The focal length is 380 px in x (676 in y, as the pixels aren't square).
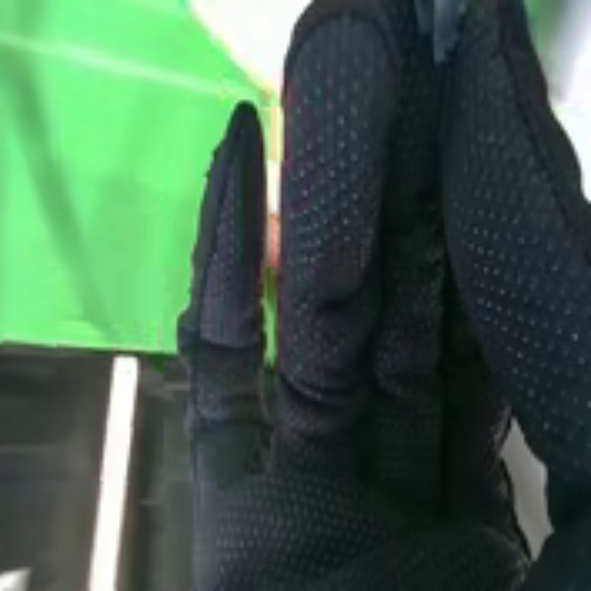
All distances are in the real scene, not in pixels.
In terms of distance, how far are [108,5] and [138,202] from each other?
12.90 inches

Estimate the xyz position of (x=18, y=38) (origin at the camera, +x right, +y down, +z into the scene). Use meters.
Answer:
(-0.701, -0.367, 1.031)

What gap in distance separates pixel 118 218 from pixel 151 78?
28.3 centimetres

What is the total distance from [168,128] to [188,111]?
6.7 centimetres

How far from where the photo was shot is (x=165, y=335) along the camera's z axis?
143.7cm

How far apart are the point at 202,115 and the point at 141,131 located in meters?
0.177

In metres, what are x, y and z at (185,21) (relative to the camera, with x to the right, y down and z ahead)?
(-0.309, -0.436, 1.111)

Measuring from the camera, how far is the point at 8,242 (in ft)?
3.888

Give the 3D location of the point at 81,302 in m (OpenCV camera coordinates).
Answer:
(-0.704, 0.014, 1.309)

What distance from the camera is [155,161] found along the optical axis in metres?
1.216

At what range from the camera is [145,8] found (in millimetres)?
1079

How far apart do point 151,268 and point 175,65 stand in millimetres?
404

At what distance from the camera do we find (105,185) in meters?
1.203

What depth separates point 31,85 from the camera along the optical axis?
1.070 metres

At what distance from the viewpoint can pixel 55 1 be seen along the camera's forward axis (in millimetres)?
1028

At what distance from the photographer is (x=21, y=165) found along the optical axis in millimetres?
1126

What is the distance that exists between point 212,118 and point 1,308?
28.79 inches

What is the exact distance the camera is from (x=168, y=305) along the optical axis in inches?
55.09
